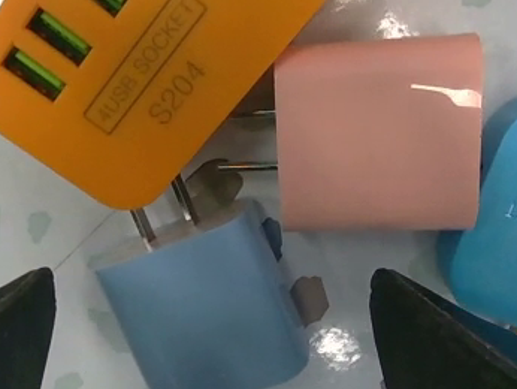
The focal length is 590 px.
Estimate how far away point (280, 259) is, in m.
0.161
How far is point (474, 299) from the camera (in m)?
0.138
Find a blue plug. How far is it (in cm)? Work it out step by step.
Pixel: (196, 289)
Endpoints: (120, 322), (277, 263)
Size in the image = √((277 - 120)² + (322 - 263)²) = 168 px
True size ≈ 4.1 cm
Distance from the camera = focal length × true size / size in the image = 590 × 4.1 / 168 = 14.4 cm
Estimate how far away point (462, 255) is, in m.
0.136
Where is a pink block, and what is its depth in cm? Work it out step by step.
Pixel: (378, 117)
Endpoints: (278, 132), (480, 132)
Size in the image = 480 - 278 = 202 px
True size ≈ 4.1 cm
Distance from the camera = focal length × true size / size in the image = 590 × 4.1 / 202 = 12.0 cm
